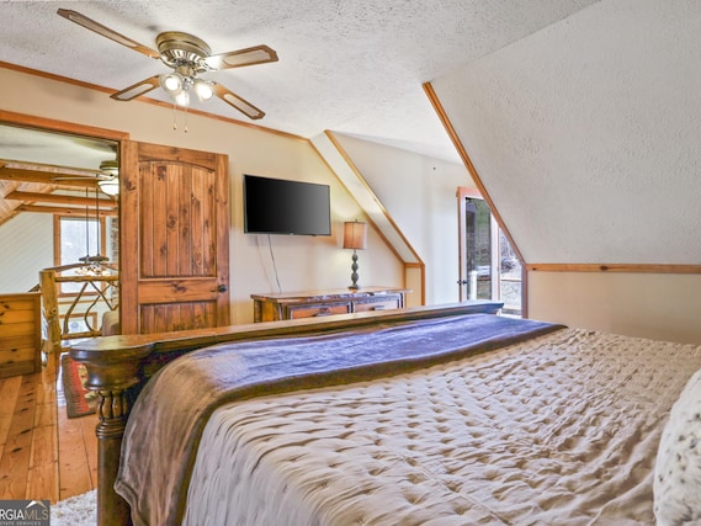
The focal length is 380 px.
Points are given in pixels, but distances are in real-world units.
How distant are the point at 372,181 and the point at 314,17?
6.94 feet

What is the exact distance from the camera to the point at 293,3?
75.0 inches

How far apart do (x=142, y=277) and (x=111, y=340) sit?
172 cm

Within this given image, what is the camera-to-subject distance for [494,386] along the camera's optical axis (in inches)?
45.2

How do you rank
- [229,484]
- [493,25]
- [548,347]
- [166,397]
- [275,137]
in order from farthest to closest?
[275,137]
[493,25]
[548,347]
[166,397]
[229,484]

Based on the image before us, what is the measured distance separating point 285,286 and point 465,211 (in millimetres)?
2522

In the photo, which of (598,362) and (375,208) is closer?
(598,362)

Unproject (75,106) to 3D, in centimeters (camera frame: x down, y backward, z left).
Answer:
(-114, -282, 199)

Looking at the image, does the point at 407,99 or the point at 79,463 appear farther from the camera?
the point at 407,99

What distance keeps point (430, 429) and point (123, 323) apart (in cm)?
276

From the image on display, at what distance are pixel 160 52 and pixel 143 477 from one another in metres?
2.24

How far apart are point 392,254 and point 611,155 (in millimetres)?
2757

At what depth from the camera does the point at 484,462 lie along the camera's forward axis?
71 cm

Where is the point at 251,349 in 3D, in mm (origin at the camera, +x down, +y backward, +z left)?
(319, -1405, 362)

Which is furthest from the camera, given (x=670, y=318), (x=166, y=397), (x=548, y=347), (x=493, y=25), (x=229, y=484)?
(x=670, y=318)

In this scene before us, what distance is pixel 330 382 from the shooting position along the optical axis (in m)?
1.15

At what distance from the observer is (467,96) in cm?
260

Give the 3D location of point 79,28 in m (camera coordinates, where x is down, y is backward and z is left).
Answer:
(-1.31, -2.16, 1.51)

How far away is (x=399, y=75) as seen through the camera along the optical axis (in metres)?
2.61

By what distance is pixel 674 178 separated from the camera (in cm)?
220

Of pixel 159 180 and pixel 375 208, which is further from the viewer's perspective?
pixel 375 208

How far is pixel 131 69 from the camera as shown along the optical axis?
2638 mm

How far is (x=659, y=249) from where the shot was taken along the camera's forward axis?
2603mm
